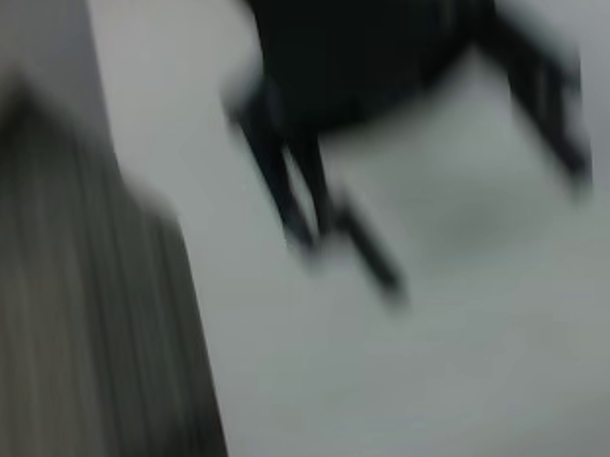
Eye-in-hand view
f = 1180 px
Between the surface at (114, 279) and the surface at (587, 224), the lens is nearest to the surface at (587, 224).
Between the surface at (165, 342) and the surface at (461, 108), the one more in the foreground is the surface at (461, 108).
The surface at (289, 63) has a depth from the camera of 36.2 centimeters.
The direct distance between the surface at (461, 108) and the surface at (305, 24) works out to 11.0 centimeters.
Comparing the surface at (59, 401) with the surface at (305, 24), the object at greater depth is the surface at (59, 401).
